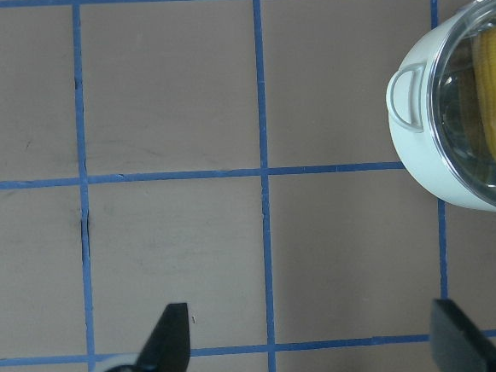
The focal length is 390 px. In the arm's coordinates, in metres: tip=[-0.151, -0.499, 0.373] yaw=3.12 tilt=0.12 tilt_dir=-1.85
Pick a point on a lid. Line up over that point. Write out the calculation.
Lid: pixel (487, 90)
Spot straight below the gripper: (276, 213)
Gap right in the picture ≈ 0.246 m
Gap up in the picture ≈ 0.150 m
Picture right, in the arm's axes = (cos(yaw), sin(yaw)) = (cos(3.12), sin(3.12)) = (-1.000, 0.022)
Picture up, in the arm's axes = (-sin(yaw), cos(yaw)) = (-0.022, -1.000)
Move = gap right · picture right + gap up · picture up = 0.246 · (-1.000, 0.022) + 0.150 · (-0.022, -1.000) = (-0.249, -0.145) m
Goal = tip + move = (-0.151, -0.499) + (-0.249, -0.145) = (-0.400, -0.644) m
Distance to move = √((-0.249)² + (-0.145)²) = 0.288 m
Lined up already (within 0.02 m)? 0.288 ≥ 0.02, so no
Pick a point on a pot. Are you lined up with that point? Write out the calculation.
Pot: pixel (437, 81)
Spot straight below the gripper: (276, 213)
Gap right in the picture ≈ 0.161 m
Gap up in the picture ≈ 0.148 m
Picture right, in the arm's axes = (cos(yaw), sin(yaw)) = (cos(3.12), sin(3.12)) = (-1.000, 0.022)
Picture up, in the arm's axes = (-sin(yaw), cos(yaw)) = (-0.022, -1.000)
Move = gap right · picture right + gap up · picture up = 0.161 · (-1.000, 0.022) + 0.148 · (-0.022, -1.000) = (-0.164, -0.144) m
Goal = tip + move = (-0.151, -0.499) + (-0.164, -0.144) = (-0.315, -0.643) m
Distance to move = √((-0.164)² + (-0.144)²) = 0.218 m
Lined up (within 0.02 m)? 0.218 ≥ 0.02, so no
